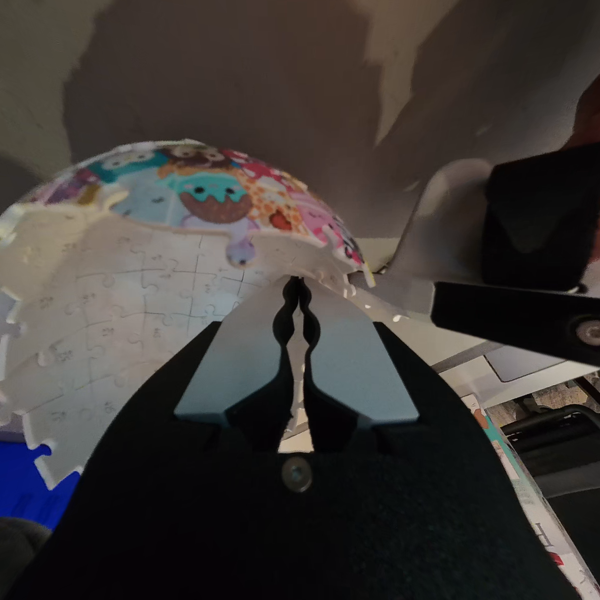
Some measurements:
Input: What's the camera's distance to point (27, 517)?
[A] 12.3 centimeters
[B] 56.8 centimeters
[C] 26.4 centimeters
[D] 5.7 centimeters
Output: C
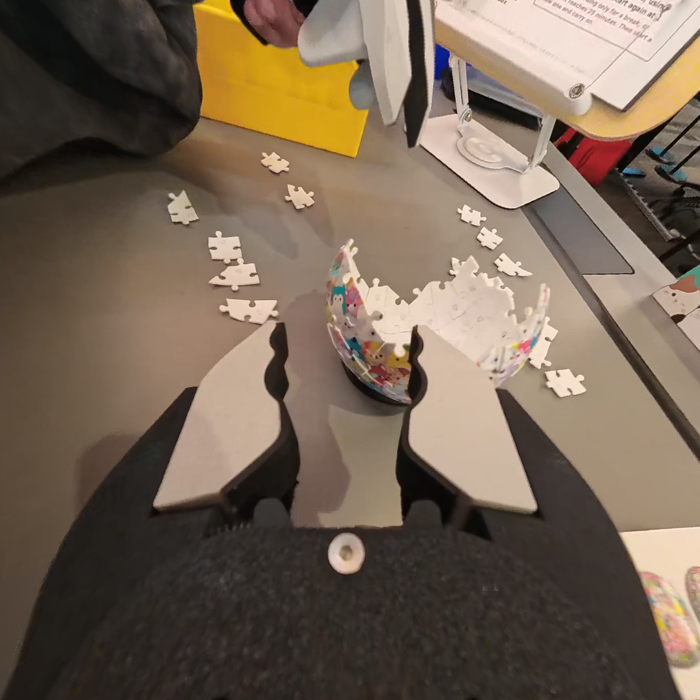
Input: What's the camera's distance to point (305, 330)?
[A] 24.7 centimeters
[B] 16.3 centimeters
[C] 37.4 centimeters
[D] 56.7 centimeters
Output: A
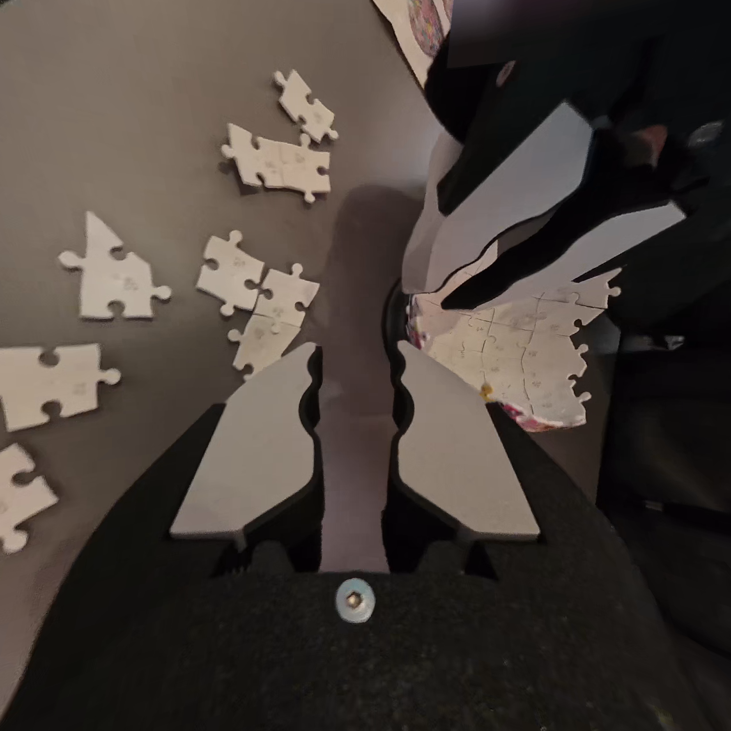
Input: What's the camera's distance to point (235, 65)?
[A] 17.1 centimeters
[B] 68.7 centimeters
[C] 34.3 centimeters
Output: A
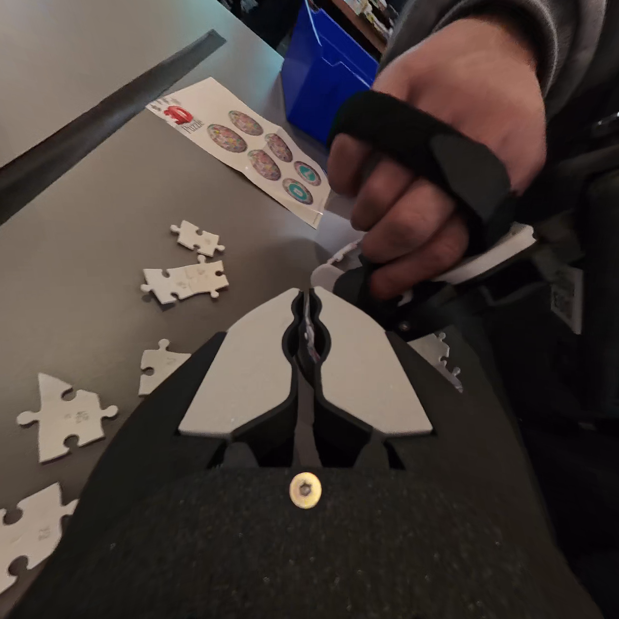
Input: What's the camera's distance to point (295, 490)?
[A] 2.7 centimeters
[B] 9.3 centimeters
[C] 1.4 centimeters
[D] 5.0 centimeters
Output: D
